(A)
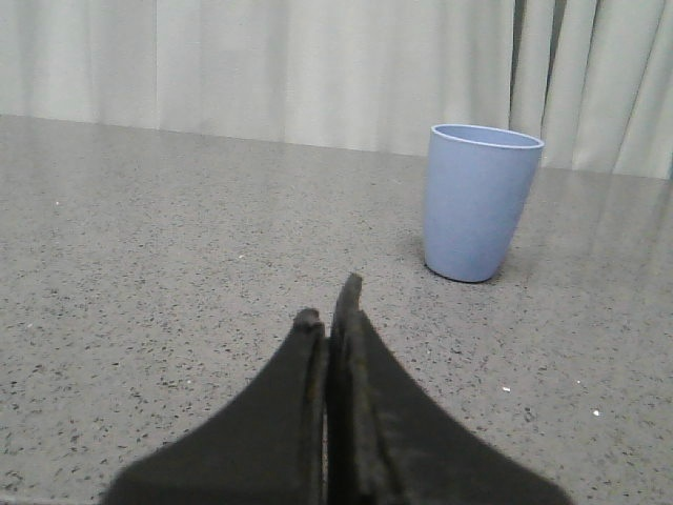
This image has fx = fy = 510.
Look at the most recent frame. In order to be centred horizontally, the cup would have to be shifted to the left.
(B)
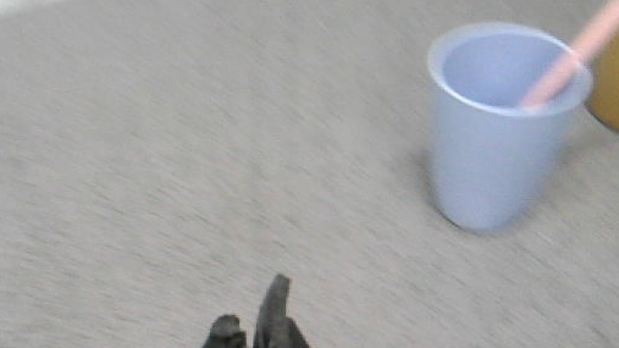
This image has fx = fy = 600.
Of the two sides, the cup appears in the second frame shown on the right.
